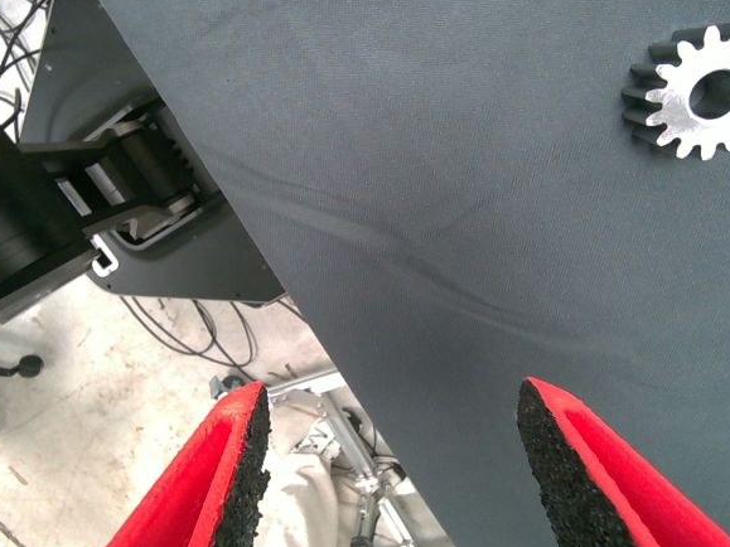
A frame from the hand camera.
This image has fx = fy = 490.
Could you check if the surface at 628,494 is closer to the camera than 5 centimeters? no
Along the viewing direction, how far away is the surface at 393,97? 19.6 centimeters
The surface at 435,216 and the surface at 177,212: distance? 71.6 centimeters
Tell me if the surface at 177,212 is farther away than the surface at 435,216. yes
Of the surface at 78,301 and the surface at 230,295, which one is farther from the camera? the surface at 78,301
